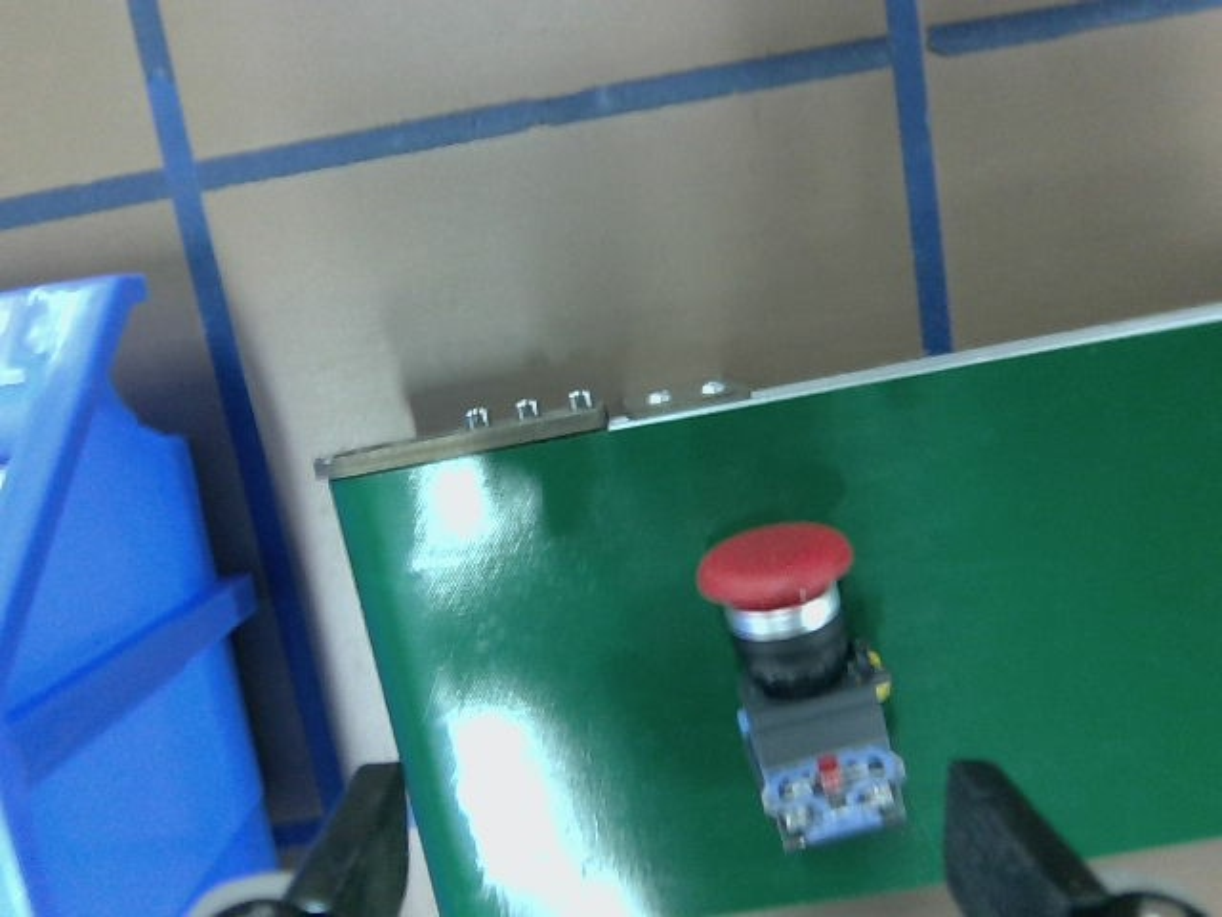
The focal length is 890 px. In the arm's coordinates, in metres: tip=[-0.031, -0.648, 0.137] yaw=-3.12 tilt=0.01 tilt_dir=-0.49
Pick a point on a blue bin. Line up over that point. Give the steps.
Blue bin: pixel (128, 774)
Where the gripper would land: (665, 633)
Offset right in the image ≈ -0.148 m
Offset up in the image ≈ -0.033 m
Image right, in the arm's axes = (cos(yaw), sin(yaw)) = (cos(-3.12), sin(-3.12)) = (-1.000, -0.022)
Image up, in the arm's axes = (-sin(yaw), cos(yaw)) = (0.022, -1.000)
Move = offset right × image right + offset up × image up = -0.148 × (-1.000, -0.022) + (-0.033) × (0.022, -1.000) = (0.147, 0.036) m
Target = tip + move = (-0.031, -0.648) + (0.147, 0.036) = (0.116, -0.612) m
Length of the move = √(0.147² + 0.036²) = 0.151 m
Already lined up (within 0.02 m)? 0.151 ≥ 0.02, so no
